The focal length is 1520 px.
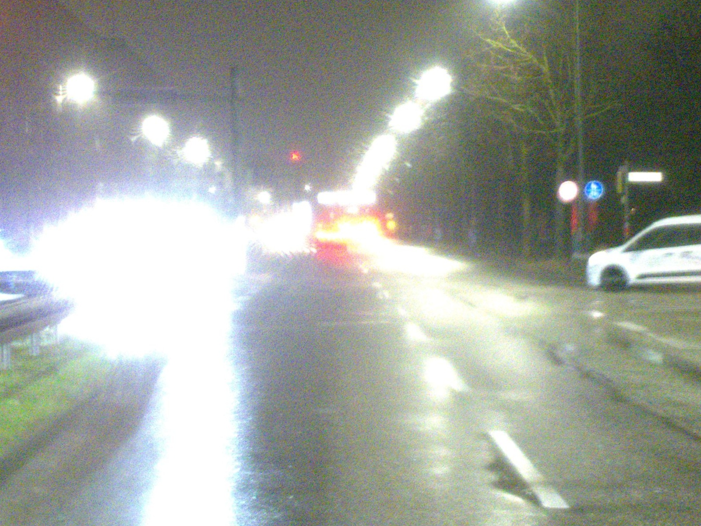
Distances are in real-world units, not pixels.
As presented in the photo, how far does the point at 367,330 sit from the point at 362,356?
160 inches

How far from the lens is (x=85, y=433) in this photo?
11.4 m

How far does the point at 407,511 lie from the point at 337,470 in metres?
1.38

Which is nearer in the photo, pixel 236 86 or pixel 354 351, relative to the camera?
pixel 354 351

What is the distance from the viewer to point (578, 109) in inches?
2076

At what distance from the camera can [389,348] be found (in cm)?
1942

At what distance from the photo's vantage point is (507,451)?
34.9 feet

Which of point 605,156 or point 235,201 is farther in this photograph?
point 605,156

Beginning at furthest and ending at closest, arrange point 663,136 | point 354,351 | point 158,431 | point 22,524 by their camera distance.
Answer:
point 663,136
point 354,351
point 158,431
point 22,524

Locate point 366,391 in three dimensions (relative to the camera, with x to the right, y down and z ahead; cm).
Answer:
(16, 120, 1426)

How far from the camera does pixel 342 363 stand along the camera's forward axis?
17.4 metres

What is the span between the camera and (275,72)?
42.0 m

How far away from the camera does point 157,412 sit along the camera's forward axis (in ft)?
41.2

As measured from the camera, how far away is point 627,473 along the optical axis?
9.78 m

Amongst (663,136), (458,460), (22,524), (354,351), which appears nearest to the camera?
(22,524)

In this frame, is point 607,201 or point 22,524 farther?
point 607,201

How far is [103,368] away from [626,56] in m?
46.6

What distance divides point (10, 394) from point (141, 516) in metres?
3.75

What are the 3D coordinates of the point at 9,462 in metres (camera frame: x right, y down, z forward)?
(-2.08, 1.21, 9.27)

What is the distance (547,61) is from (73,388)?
155 ft

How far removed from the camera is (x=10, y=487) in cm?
899

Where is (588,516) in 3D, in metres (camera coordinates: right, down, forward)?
(1.30, 1.38, 8.29)

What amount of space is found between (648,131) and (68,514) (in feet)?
129
